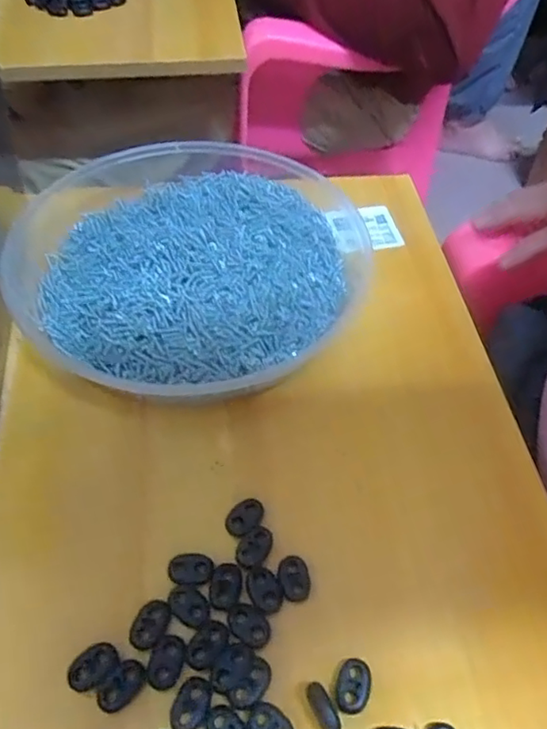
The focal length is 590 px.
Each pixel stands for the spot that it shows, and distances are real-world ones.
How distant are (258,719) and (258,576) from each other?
0.061 meters

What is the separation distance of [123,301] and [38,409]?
0.081 meters

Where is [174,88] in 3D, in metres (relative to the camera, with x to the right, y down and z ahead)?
(-0.111, -0.310, 0.670)

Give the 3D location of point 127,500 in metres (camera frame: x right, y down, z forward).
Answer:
(-0.079, 0.074, 0.325)

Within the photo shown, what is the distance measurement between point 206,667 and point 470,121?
4.403 feet

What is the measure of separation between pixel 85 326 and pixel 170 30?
54.0 centimetres

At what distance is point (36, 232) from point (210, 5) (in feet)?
1.623

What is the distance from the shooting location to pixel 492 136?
4.430ft

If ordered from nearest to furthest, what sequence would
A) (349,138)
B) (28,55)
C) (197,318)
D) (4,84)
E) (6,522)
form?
(6,522)
(197,318)
(4,84)
(28,55)
(349,138)

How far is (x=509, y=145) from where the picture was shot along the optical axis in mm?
1371

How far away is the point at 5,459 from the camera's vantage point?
0.331m

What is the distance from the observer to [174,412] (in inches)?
13.77

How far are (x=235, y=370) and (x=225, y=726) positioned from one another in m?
0.175

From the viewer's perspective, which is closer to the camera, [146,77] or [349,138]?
[146,77]

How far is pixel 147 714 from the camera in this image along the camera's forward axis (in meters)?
0.252

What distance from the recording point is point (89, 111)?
0.671 meters

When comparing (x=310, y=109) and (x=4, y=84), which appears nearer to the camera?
(x=4, y=84)

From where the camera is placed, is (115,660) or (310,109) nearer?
(115,660)

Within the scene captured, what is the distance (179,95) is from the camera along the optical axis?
68.5 centimetres

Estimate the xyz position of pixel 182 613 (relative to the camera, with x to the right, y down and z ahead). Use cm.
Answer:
(-4.2, 11.6, 27.7)

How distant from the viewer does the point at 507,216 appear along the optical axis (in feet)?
1.389

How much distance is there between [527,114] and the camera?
135.8cm

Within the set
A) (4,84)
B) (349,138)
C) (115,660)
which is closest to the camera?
(115,660)
